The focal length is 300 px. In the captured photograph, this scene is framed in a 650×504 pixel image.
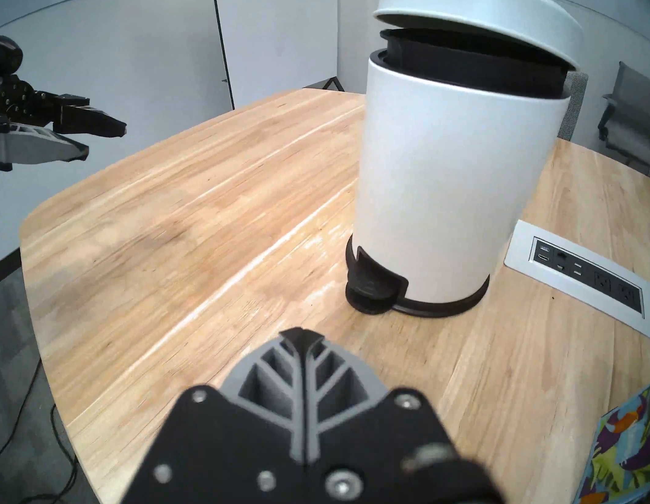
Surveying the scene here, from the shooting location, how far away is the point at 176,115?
6.099 ft

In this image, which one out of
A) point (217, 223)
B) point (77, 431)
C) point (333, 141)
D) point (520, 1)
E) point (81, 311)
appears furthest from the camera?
point (333, 141)

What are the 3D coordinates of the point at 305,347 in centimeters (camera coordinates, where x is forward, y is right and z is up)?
(9.9, -0.6, -3.2)

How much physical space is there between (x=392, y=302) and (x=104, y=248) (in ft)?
1.39

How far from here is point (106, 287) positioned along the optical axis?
1.156 feet

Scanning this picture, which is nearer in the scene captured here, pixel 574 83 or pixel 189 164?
pixel 189 164

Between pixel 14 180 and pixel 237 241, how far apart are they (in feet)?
5.77

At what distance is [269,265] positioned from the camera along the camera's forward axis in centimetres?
38.3

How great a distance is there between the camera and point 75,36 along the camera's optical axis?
45.39 inches

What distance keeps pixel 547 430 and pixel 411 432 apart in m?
0.28

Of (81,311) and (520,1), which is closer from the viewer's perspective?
(520,1)

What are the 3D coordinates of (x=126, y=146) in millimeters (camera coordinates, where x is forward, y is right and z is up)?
(1669, -1231, 670)

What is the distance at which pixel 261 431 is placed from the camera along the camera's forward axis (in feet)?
0.21

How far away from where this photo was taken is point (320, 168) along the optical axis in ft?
1.86

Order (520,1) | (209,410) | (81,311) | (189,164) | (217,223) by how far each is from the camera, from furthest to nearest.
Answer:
(189,164) > (217,223) > (81,311) > (520,1) > (209,410)

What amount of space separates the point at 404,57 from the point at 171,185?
484mm

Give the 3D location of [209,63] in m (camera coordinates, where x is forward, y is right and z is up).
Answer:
(1.894, -0.791, 1.323)

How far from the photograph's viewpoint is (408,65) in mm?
197

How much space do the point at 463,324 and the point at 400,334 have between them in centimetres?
7.3

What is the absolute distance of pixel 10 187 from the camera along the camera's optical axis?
120.6 centimetres

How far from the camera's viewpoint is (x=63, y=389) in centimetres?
25.1

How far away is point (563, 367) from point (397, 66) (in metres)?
0.33

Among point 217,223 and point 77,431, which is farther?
point 217,223
